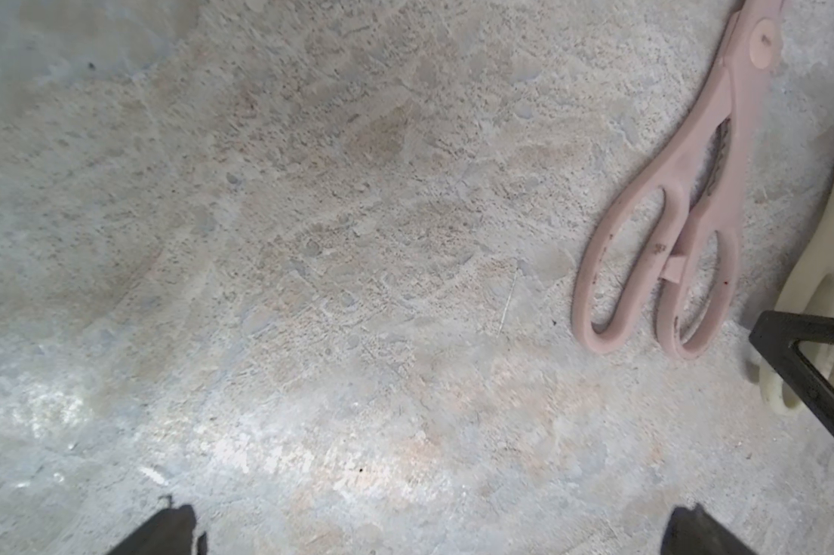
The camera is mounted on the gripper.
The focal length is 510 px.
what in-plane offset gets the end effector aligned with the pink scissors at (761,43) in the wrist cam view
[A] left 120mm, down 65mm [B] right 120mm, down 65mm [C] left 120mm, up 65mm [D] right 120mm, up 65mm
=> [D] right 120mm, up 65mm
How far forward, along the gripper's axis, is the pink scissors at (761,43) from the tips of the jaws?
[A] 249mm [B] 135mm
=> [B] 135mm
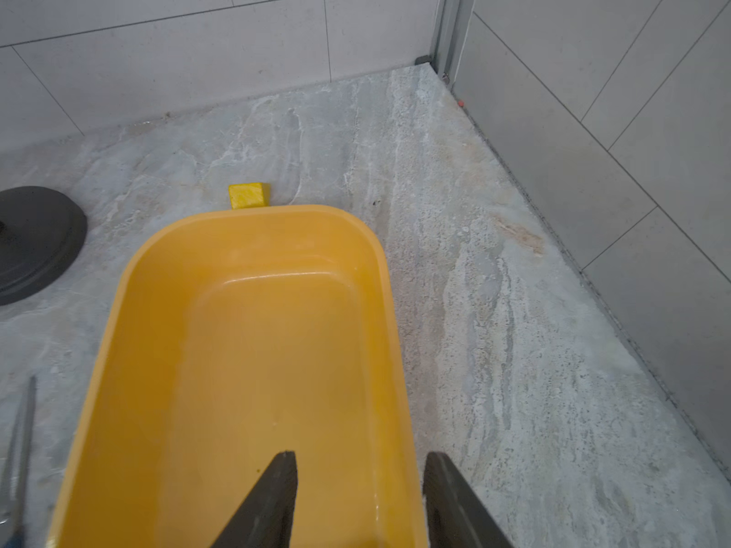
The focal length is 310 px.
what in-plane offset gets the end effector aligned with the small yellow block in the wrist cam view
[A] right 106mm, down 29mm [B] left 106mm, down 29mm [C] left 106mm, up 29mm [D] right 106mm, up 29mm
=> [C] left 106mm, up 29mm
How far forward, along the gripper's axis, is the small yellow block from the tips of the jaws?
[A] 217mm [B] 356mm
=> [A] 217mm
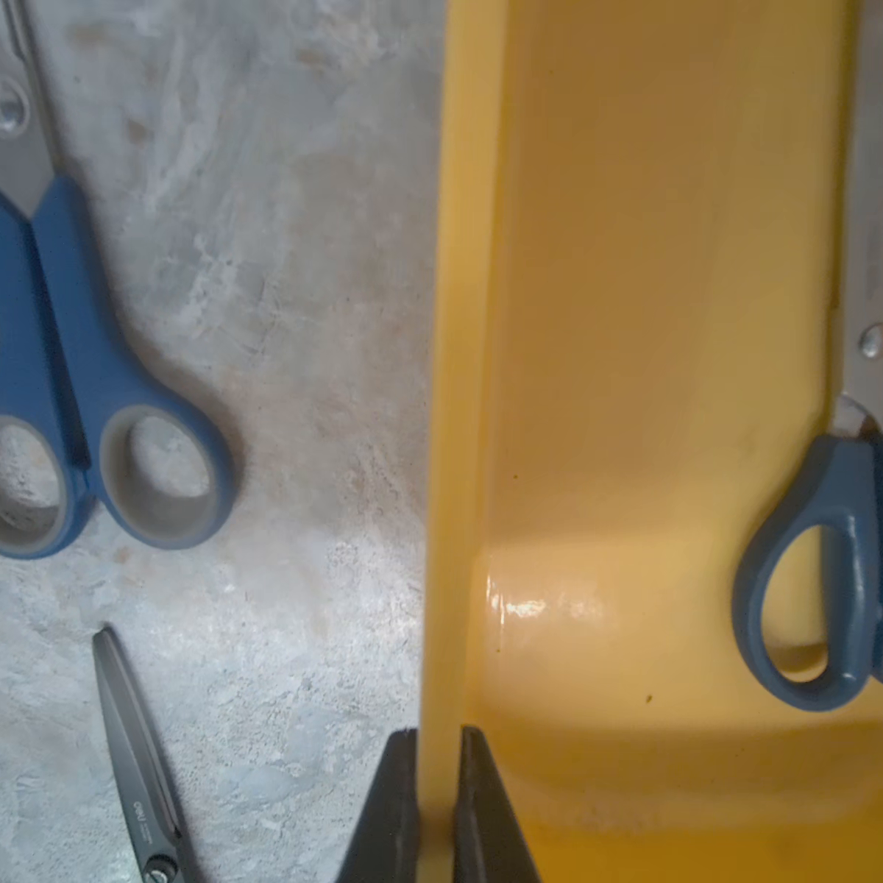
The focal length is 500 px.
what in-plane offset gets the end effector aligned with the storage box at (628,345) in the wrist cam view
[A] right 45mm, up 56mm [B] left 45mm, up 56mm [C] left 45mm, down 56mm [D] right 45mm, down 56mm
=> [A] right 45mm, up 56mm
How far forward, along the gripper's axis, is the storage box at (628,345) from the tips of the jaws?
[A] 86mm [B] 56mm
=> [B] 56mm
